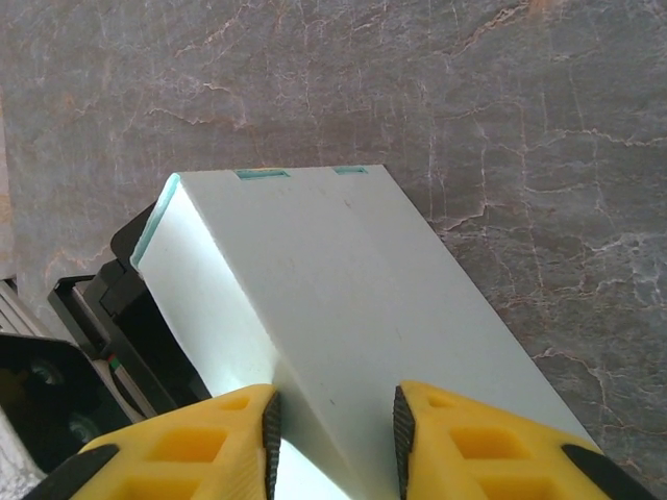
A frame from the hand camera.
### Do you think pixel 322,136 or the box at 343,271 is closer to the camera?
The box at 343,271, I think.

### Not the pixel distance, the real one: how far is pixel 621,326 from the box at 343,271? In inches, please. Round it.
The distance is about 4 in.

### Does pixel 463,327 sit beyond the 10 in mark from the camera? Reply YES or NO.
NO

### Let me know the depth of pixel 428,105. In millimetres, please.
About 162 mm.

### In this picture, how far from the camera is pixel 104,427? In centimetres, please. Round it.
Approximately 12 cm.

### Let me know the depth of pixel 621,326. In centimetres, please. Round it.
The camera is 14 cm from pixel 621,326.

